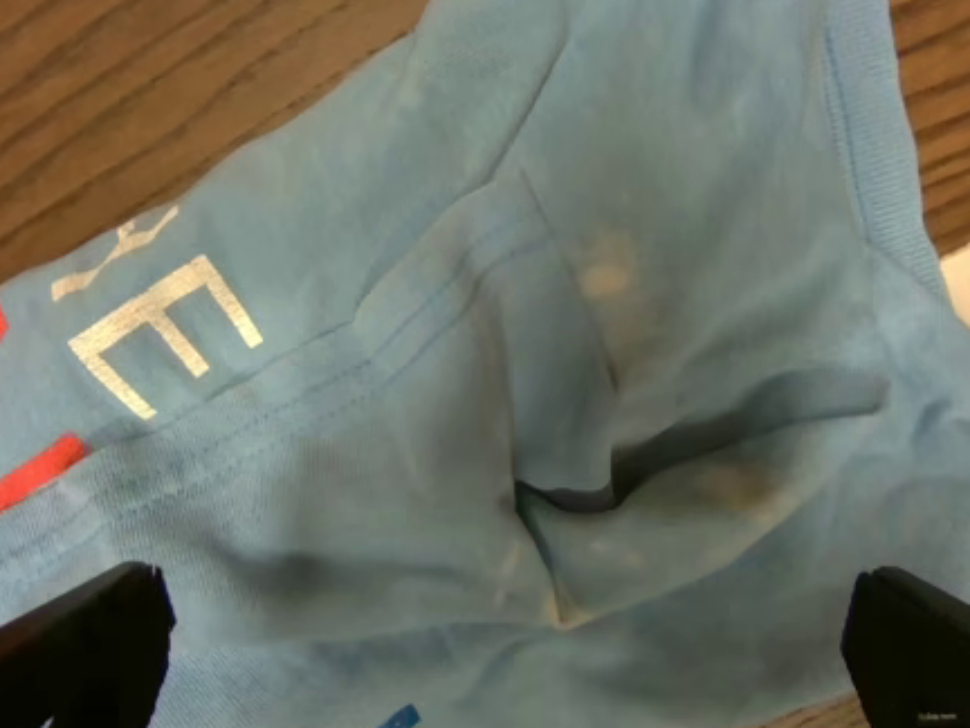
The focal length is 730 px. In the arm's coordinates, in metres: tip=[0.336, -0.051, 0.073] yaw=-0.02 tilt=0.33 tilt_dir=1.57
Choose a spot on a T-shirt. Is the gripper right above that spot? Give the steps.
T-shirt: at (522, 383)
Spot straight below the gripper: (510, 470)
Error right in the picture: about 0.002 m
Error up in the picture: about 0.018 m
Picture right, in the arm's axes = (cos(yaw), sin(yaw)) = (cos(-0.02), sin(-0.02)) = (1.000, -0.020)
Picture up, in the arm's axes = (-sin(yaw), cos(yaw)) = (0.020, 1.000)
Move = error right * picture right + error up * picture up = 0.002 * (1.000, -0.020) + 0.018 * (0.020, 1.000) = (0.002, 0.018) m
Target = tip + move = (0.336, -0.051) + (0.002, 0.018) = (0.338, -0.033) m
Distance to move = sqrt(0.002^2 + 0.018^2) = 0.018 m
Lined up (within 0.02 m)? 0.018 < 0.02, so yes
